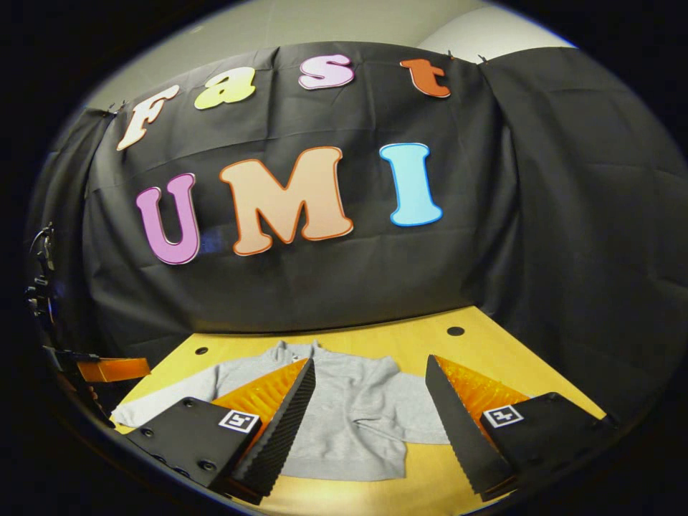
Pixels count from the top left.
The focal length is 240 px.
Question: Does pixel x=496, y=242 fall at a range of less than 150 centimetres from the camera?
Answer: yes

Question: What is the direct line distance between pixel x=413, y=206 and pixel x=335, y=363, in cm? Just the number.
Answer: 56.2

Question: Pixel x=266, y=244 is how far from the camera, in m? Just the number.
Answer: 0.651

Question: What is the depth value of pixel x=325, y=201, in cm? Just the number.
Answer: 65.2

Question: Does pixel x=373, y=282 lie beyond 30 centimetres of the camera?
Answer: yes

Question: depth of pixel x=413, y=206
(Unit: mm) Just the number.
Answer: 681

